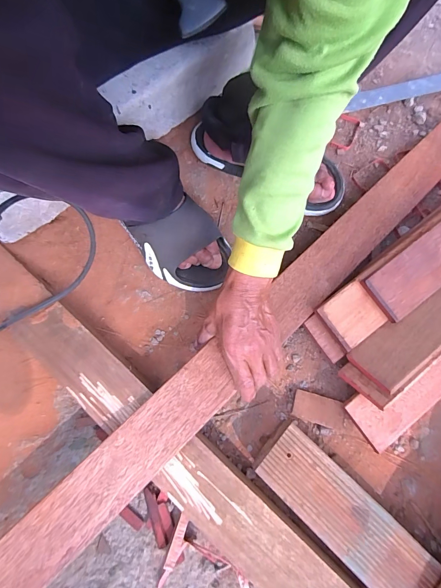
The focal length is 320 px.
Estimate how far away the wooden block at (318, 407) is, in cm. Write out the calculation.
Edge pixels: (292, 404), (346, 420)
Actual size ≈ 7.2 cm
Size in the image = sqrt((346 - 292)^2 + (420 - 404)^2) = 56 px
Depth = focal length * actual size / size in the image = 320 * 7.2 / 56 = 41.1 cm
